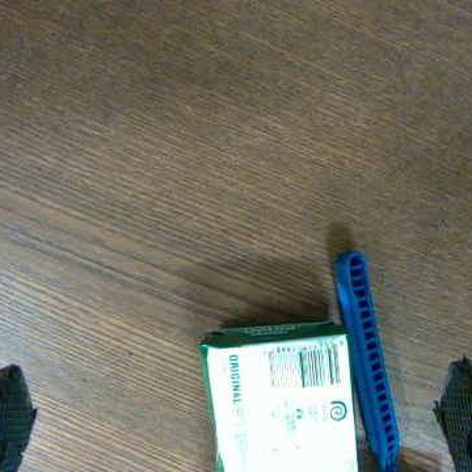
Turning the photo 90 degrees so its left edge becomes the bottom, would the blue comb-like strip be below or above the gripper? above
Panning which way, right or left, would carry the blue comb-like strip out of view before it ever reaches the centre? left
